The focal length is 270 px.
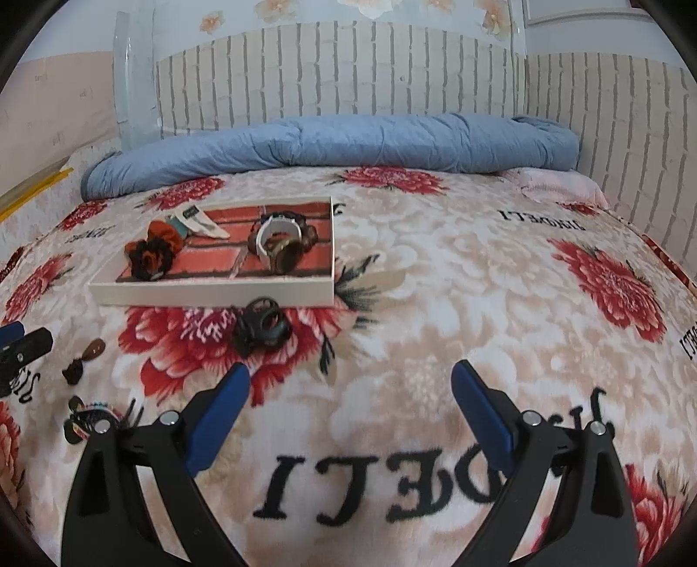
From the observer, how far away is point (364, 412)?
0.578 feet

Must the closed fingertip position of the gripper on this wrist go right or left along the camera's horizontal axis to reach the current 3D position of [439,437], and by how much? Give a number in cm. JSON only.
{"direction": "right", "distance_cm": 6.0}

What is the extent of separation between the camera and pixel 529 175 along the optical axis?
639mm

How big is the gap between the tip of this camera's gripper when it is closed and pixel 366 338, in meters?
0.11

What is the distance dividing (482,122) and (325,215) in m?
0.69

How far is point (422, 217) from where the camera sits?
412 mm

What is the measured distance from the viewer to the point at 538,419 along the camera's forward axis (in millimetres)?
63

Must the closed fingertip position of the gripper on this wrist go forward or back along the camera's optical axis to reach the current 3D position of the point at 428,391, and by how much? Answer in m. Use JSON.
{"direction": "forward", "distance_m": 0.057}

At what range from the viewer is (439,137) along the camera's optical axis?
27.61 inches

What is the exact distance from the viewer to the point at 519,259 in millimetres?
331

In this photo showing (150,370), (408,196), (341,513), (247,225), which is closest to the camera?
(341,513)

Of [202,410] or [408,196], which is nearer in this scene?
[202,410]

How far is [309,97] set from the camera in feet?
3.14

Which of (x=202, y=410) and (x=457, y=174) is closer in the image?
(x=202, y=410)

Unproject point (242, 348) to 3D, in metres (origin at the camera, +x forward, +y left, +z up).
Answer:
(0.215, 0.092, -0.054)

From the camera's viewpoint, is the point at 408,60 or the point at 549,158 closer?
the point at 549,158

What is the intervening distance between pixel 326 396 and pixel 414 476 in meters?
0.09

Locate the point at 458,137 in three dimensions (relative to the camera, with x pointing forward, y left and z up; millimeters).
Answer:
(693, -339, 461)

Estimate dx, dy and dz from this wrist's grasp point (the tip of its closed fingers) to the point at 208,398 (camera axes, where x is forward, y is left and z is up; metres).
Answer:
(-0.045, 0.054, -0.006)

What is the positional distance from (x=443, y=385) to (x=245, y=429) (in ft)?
0.49

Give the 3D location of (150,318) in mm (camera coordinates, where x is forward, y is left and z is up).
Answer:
(240, 225, -37)

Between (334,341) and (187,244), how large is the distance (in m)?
0.30

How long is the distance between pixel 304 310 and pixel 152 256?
235 millimetres

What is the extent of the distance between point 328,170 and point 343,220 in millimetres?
367

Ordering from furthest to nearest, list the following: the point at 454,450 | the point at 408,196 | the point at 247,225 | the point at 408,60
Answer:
the point at 408,60 > the point at 408,196 > the point at 247,225 > the point at 454,450

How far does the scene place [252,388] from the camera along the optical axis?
0.619ft

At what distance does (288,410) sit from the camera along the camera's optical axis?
0.579ft
